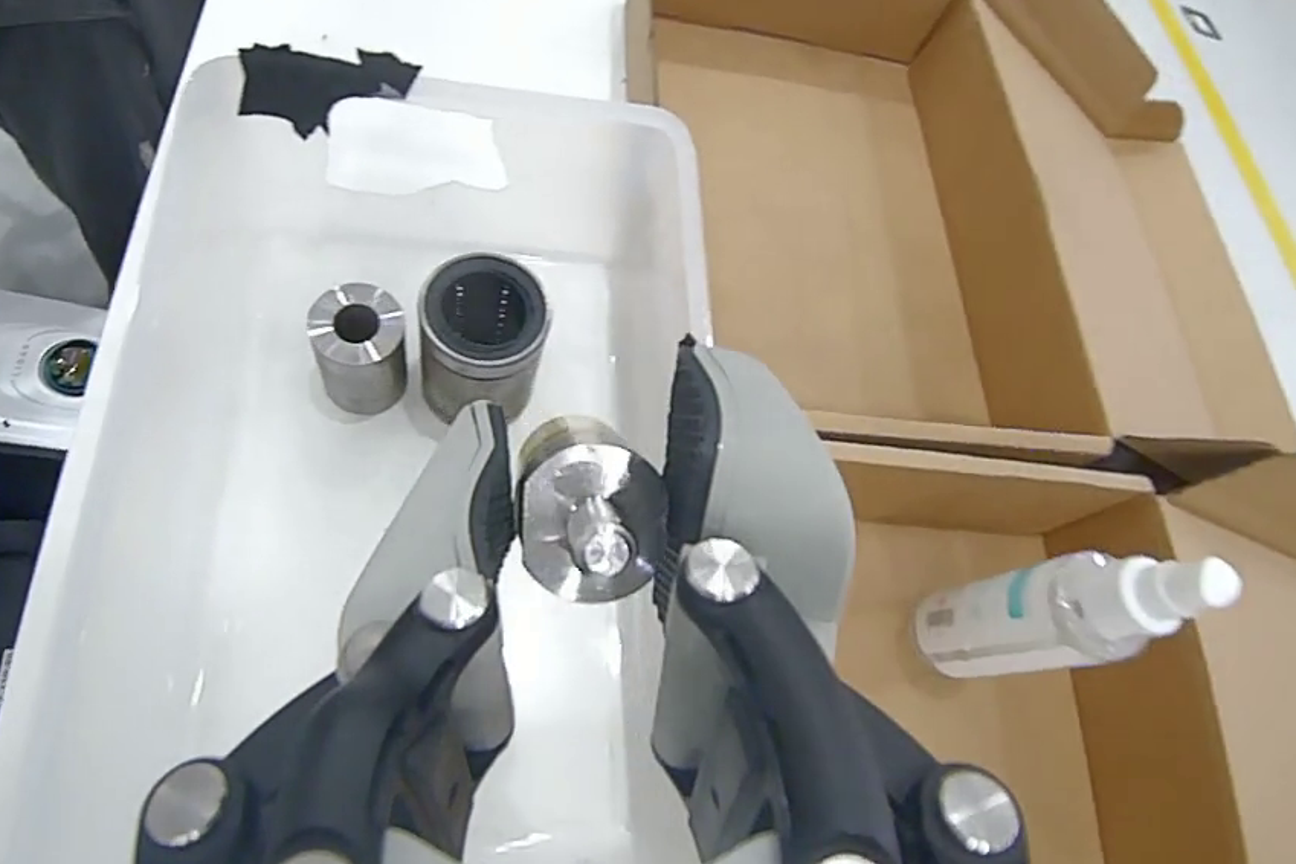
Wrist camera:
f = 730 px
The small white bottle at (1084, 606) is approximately 0.040 meters in width.
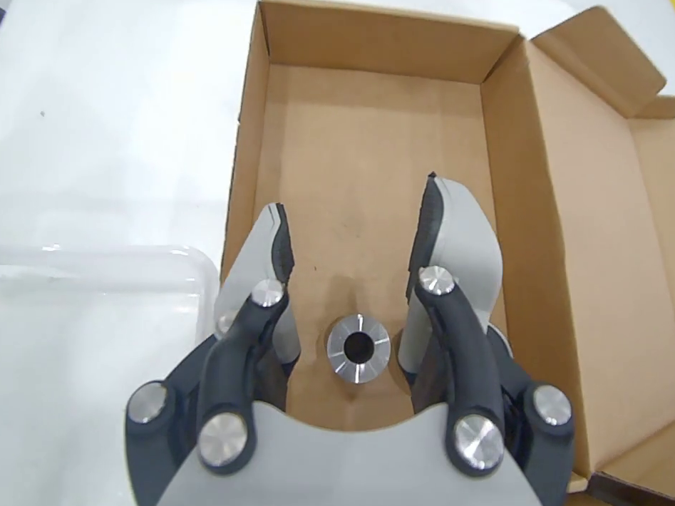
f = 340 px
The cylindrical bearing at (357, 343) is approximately 0.038 meters in width.
